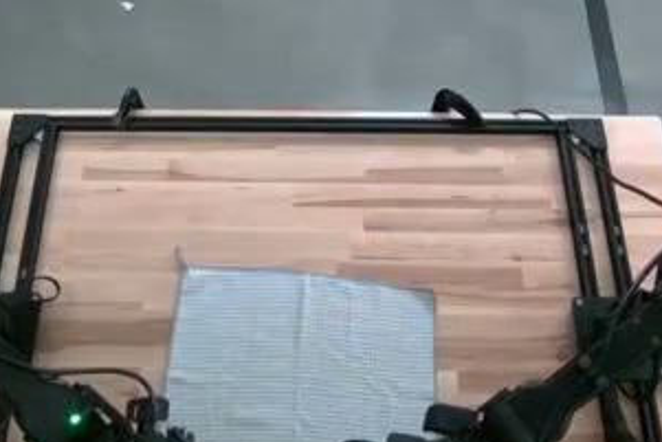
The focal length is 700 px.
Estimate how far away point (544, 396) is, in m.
0.67
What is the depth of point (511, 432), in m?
0.68
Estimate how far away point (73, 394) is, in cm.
70.9
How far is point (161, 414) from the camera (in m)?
0.88
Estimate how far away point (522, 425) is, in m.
0.68
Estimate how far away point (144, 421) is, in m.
0.87
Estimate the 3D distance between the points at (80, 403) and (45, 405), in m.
0.03
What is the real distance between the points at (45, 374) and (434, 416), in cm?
46.1
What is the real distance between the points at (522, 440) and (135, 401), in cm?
47.6
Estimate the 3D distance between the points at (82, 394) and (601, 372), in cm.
51.2
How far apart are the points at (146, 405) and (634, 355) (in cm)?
56.4
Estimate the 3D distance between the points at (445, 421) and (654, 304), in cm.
30.8
